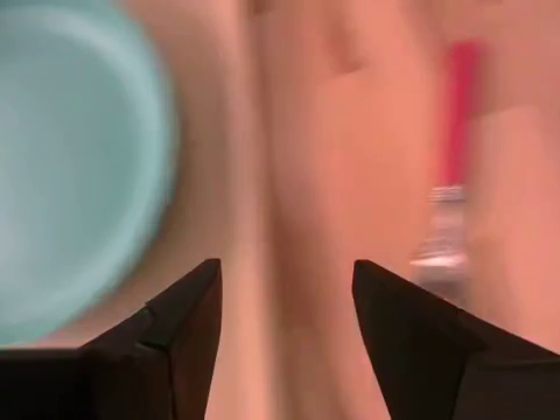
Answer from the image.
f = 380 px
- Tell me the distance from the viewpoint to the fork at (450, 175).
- I'd estimate 0.237 metres.
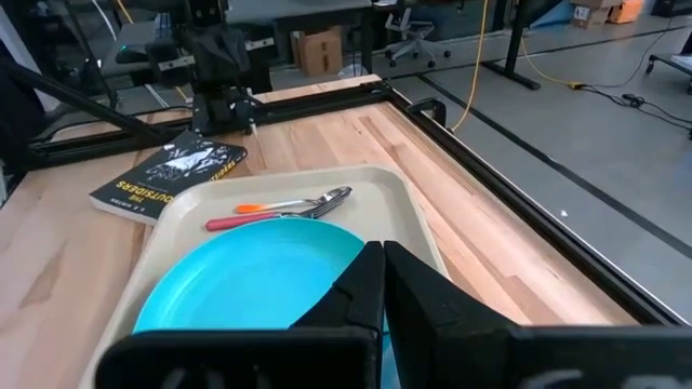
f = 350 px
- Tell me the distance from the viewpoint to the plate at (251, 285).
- I'd estimate 0.387 metres.
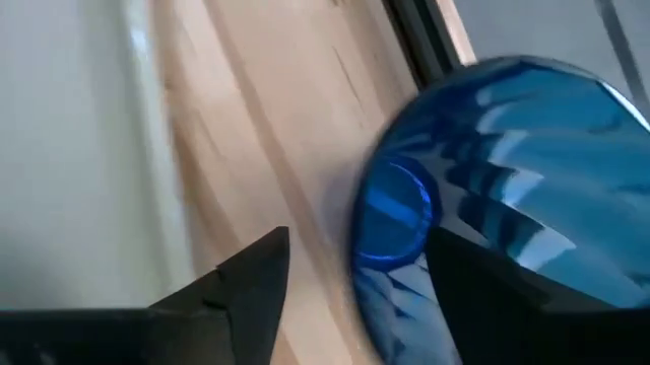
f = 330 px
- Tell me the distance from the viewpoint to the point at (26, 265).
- I'd estimate 0.140 metres.
